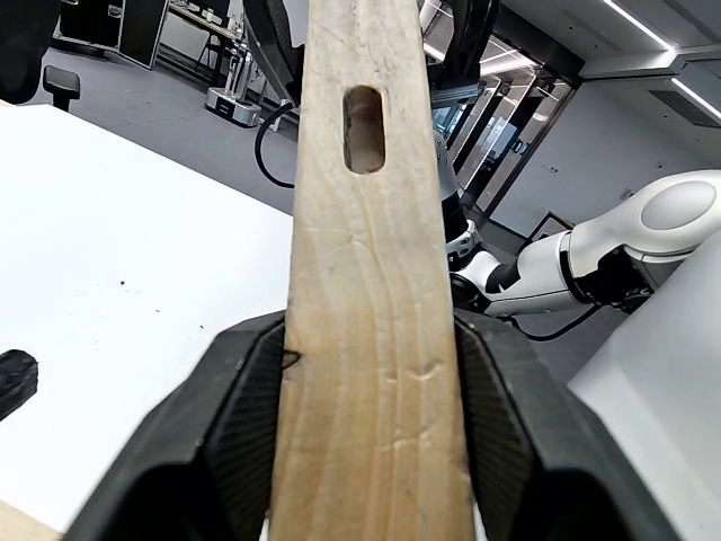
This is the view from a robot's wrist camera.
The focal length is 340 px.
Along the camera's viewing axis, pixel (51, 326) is 281mm out.
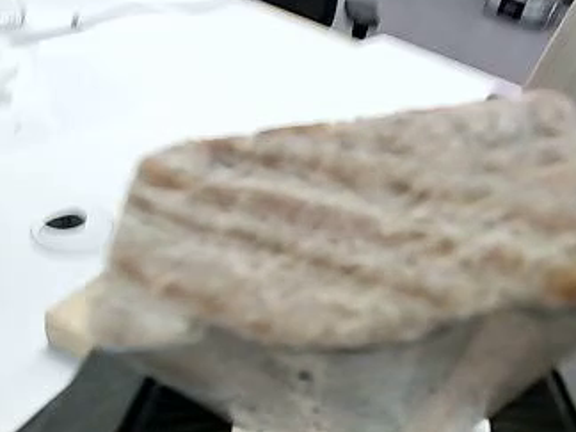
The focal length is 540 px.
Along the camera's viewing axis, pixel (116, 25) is 776mm out.
